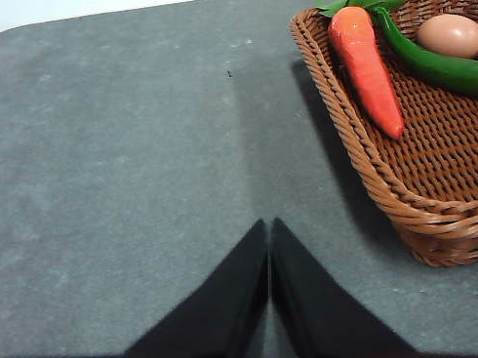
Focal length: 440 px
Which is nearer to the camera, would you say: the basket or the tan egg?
the basket
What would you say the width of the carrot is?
28 millimetres
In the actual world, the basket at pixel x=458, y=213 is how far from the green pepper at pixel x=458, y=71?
200 millimetres
